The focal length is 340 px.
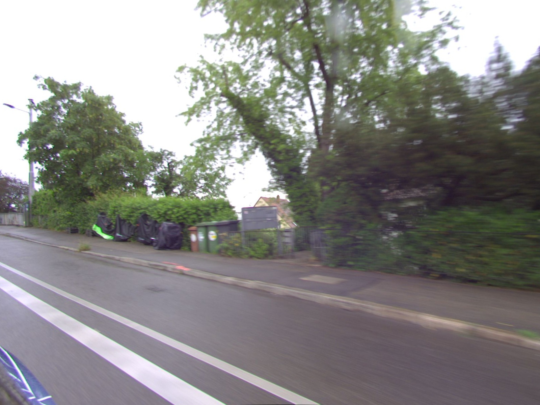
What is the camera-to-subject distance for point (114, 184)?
19.0m

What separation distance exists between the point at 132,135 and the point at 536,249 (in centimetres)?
2122

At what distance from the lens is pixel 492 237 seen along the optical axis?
18.9 ft

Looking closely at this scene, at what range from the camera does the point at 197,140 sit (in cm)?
1639

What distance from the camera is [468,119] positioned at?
5482 mm

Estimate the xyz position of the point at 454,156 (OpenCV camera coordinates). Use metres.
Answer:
(3.31, -0.81, 5.91)

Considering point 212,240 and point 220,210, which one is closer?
point 212,240

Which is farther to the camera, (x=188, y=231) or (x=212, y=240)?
(x=188, y=231)

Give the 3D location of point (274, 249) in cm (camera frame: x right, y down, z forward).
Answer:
(14, 146, 1086)

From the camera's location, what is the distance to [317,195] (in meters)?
13.8

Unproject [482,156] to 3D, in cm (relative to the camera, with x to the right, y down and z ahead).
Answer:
(386, -82, 597)

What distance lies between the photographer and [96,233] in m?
15.8

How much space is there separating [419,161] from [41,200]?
24.7m

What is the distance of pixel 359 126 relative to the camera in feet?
23.6

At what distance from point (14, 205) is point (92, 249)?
82.0ft

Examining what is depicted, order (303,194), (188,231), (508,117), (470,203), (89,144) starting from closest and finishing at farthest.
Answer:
(508,117) → (470,203) → (188,231) → (303,194) → (89,144)

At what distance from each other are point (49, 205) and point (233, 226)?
17310 mm

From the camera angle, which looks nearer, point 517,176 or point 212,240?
point 517,176

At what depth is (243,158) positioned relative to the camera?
15.1 meters

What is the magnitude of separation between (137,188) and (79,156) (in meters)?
3.91

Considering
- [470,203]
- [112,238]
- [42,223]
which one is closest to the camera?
[470,203]

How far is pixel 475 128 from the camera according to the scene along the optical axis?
5.82m

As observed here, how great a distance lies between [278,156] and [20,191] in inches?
1131
